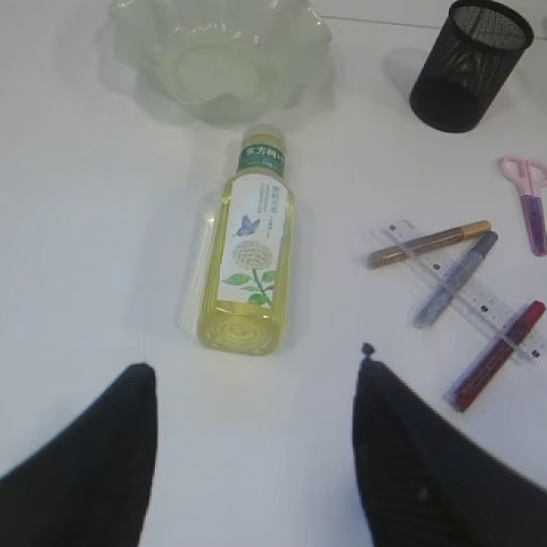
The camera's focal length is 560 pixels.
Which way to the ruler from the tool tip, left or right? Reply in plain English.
Confirmed: right.
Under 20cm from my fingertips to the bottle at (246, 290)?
no
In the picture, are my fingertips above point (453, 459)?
Yes.
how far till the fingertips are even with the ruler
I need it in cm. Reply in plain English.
About 31.5cm.
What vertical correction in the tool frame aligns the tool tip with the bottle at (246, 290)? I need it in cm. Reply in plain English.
It's 8.5cm down in the gripper's frame.
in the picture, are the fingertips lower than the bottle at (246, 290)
Yes.
